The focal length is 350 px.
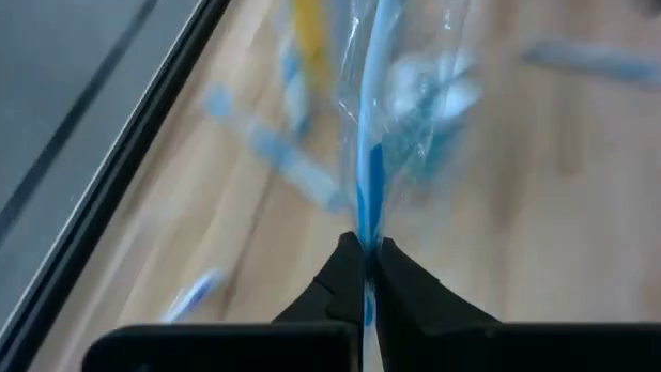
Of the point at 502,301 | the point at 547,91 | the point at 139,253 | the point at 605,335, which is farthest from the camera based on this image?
the point at 547,91

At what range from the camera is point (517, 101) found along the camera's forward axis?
34.2 cm

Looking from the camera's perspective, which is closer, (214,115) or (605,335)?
(605,335)

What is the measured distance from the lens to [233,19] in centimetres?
42.4

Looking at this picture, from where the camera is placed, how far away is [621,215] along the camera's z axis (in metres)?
0.284

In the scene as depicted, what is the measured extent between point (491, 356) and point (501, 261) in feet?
0.887

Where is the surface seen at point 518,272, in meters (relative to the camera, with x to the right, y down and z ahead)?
(0.149, 0.068, 0.271)

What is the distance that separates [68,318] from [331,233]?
225 millimetres

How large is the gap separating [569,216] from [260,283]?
10.40 inches

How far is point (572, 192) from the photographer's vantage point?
0.296m

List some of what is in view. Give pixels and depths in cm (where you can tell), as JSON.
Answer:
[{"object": "clear wrapper", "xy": [369, 156]}, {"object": "blue handle", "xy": [369, 214], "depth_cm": 9.9}]

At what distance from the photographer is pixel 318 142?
33.7 centimetres

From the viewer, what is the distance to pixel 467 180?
0.308 metres

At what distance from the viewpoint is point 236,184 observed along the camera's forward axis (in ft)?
1.057

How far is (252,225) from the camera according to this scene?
30.4 cm

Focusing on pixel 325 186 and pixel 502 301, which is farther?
pixel 325 186

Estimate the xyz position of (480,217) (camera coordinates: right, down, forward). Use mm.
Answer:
(128, 27, 292)

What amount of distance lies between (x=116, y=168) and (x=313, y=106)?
0.648 ft
